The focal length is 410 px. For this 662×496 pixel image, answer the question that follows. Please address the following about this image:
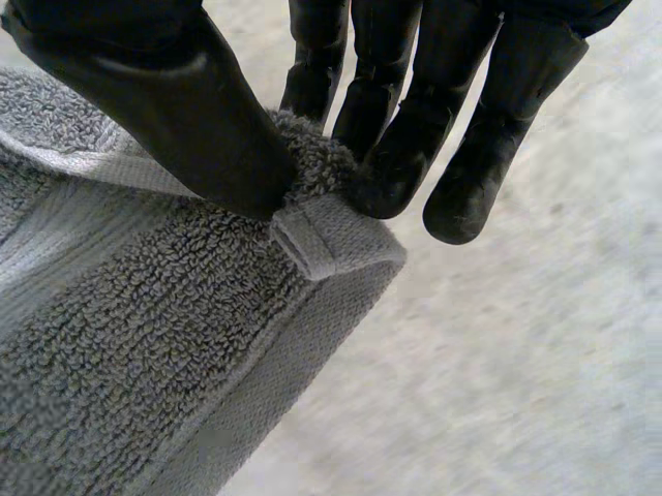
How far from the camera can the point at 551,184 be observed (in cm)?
50.7

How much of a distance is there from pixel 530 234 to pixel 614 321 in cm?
14.2

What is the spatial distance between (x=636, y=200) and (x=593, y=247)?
75mm

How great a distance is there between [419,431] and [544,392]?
16.0 cm

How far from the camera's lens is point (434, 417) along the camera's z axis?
0.510 meters

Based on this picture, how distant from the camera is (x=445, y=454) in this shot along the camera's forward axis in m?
0.504

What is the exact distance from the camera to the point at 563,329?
49.3 centimetres

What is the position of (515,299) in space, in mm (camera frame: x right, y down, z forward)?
(234, 68, 505)

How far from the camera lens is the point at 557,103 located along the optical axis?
1.678 feet

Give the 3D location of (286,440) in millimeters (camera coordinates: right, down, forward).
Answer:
(-55, 261, 540)

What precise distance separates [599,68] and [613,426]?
43.7 cm

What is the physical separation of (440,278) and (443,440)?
0.203 meters

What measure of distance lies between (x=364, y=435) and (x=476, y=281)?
0.801 feet

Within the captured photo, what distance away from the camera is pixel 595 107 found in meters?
0.503

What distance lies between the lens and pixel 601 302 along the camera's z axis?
0.488 m

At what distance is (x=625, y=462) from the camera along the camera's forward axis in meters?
0.471

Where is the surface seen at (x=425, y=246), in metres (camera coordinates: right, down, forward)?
(0.127, 0.002, 0.530)

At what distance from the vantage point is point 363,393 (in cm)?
52.8
